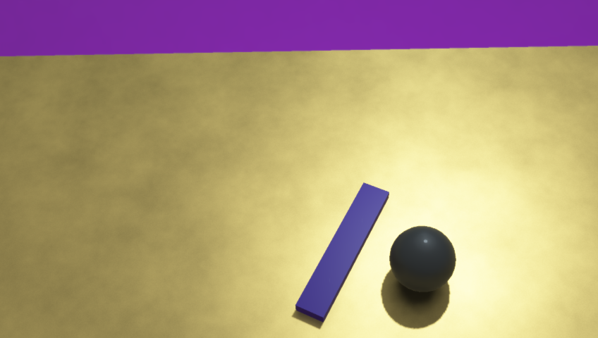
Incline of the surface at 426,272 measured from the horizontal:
55°
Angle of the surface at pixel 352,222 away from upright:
90°
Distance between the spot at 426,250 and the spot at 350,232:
8.9 cm
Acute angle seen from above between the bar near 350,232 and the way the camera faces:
30°
